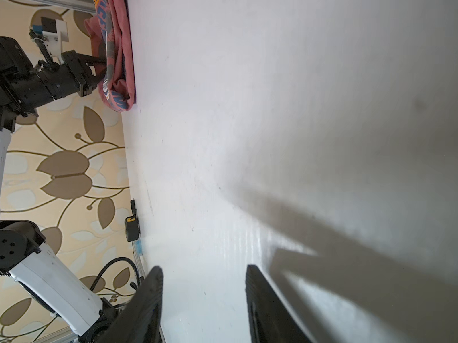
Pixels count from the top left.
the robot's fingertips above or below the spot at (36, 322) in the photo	above
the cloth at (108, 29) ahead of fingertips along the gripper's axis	36cm
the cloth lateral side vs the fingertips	left
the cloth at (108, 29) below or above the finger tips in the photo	above
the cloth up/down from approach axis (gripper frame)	14cm up
